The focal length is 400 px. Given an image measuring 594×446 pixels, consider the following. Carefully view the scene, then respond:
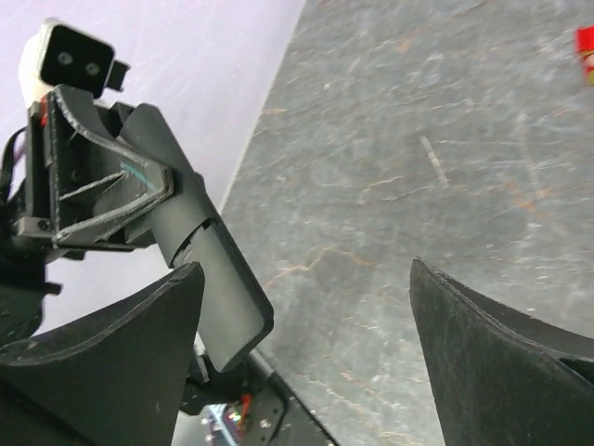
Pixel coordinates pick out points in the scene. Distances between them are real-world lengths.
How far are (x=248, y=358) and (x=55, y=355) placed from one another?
51.0cm

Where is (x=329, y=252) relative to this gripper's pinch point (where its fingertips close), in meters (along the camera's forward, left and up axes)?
(0.346, -0.038, -0.019)

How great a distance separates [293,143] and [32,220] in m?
0.420

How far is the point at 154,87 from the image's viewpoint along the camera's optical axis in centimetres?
65.9

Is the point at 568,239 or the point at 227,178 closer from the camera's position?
the point at 568,239

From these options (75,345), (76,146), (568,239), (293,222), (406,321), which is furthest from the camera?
(293,222)

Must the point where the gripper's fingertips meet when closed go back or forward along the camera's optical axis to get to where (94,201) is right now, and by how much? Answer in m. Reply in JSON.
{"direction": "forward", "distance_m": 0.085}

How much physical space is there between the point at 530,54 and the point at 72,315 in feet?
2.550

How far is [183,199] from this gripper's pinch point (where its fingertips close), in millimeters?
83

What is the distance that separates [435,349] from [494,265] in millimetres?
262

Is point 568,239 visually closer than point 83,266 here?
Yes

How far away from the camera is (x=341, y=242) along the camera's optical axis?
0.486 m

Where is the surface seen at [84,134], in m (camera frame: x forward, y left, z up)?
(0.232, 0.121, 0.051)

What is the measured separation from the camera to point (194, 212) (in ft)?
0.636

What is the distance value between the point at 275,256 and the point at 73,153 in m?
0.356

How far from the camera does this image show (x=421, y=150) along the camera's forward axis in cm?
42.8

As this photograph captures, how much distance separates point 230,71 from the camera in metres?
0.717

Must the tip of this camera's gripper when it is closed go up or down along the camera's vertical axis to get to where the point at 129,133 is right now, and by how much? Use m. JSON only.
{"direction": "up", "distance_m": 0.069}

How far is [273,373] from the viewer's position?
52.0 cm

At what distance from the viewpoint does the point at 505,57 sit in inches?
14.96

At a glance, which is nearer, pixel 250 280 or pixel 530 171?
pixel 250 280

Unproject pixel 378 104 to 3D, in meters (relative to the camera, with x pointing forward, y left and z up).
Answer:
(0.493, -0.101, 0.146)

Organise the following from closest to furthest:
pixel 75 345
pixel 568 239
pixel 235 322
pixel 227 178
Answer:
pixel 75 345 < pixel 235 322 < pixel 568 239 < pixel 227 178

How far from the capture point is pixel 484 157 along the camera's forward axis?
1.225 ft

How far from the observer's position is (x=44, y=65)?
0.876 ft

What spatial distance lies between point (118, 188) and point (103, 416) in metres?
0.167

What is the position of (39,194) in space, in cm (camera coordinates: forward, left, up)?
(23.9, 15.1, 1.7)
